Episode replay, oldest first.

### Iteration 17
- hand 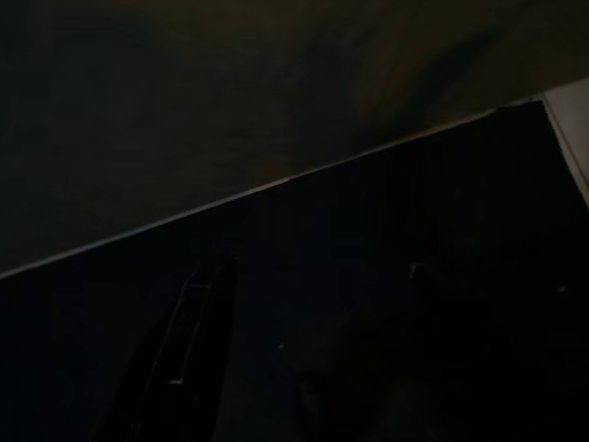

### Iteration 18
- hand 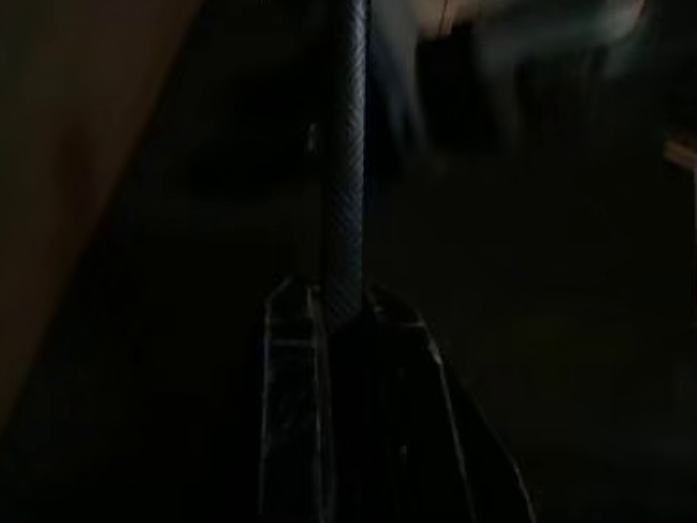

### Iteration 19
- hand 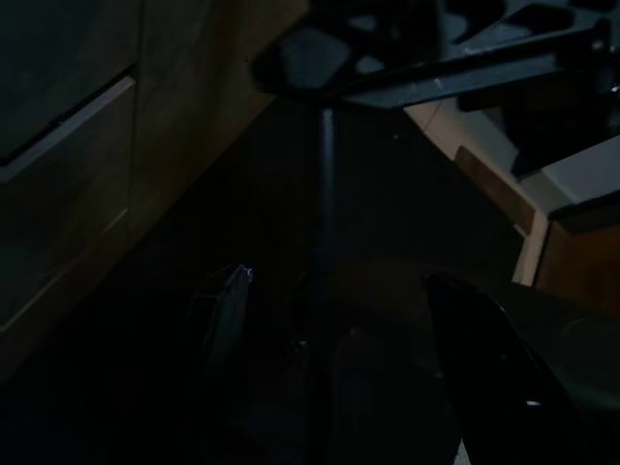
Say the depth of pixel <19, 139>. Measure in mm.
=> 184 millimetres
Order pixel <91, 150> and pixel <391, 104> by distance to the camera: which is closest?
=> pixel <391, 104>
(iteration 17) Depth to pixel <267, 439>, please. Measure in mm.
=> 640 millimetres
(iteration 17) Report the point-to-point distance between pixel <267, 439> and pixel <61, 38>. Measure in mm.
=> 630 millimetres
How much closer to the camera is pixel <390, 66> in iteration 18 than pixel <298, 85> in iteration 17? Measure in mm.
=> 65 millimetres
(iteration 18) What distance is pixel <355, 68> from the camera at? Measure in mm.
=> 106 millimetres
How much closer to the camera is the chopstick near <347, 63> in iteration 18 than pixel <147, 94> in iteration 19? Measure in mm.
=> 172 millimetres
